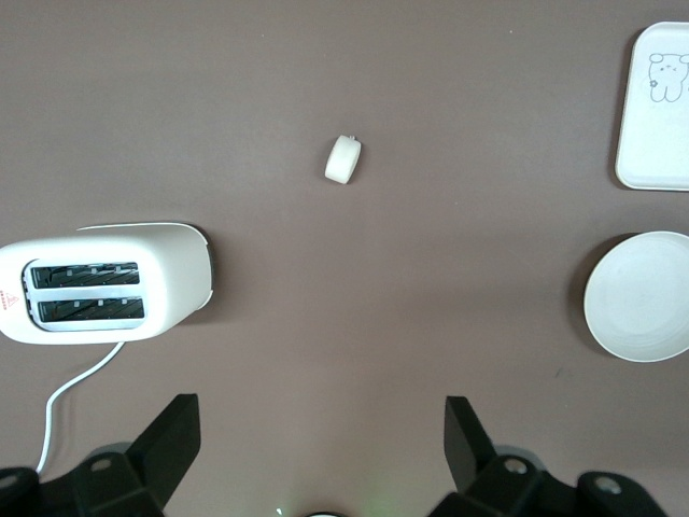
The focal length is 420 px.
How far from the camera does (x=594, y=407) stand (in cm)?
65.9

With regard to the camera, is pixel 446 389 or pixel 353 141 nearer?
pixel 353 141

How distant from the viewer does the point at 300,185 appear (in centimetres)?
61.0

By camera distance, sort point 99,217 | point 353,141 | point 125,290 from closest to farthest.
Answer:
point 125,290 → point 353,141 → point 99,217

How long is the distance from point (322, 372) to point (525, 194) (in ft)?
1.337

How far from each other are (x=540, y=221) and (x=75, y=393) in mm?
780

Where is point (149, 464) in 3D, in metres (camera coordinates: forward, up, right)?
(0.115, -0.056, -0.055)

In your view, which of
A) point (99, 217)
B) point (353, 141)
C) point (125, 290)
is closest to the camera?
point (125, 290)

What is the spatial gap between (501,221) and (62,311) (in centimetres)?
60.0

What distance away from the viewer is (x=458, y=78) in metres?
0.578

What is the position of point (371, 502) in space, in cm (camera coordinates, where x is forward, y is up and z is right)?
(69.6, -40.2, 4.0)

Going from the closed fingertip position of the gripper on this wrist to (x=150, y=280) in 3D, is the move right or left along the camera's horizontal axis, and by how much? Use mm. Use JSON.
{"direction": "left", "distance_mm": 218}

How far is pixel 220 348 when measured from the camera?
2.152 feet

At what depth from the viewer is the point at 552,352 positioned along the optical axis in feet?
2.114

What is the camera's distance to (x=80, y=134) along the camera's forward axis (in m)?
0.603

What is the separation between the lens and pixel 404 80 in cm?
58.1

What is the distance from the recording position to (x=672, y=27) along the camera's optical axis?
554mm

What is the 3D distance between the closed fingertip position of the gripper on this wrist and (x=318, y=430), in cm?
55.3

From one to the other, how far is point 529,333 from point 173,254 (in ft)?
1.717

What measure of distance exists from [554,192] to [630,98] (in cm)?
15.5

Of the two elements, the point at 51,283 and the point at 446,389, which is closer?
the point at 51,283

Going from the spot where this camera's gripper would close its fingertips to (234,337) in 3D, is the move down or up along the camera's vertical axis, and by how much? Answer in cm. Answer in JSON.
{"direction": "down", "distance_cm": 5.4}

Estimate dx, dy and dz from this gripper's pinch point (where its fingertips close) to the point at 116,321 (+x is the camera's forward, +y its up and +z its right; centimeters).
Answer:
(33.8, -0.8, -27.0)

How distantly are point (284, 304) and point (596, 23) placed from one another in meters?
0.589

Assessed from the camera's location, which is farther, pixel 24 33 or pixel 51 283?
pixel 24 33

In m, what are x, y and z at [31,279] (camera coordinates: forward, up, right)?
(0.491, -0.019, -0.375)

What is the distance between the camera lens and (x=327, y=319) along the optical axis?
0.643 metres
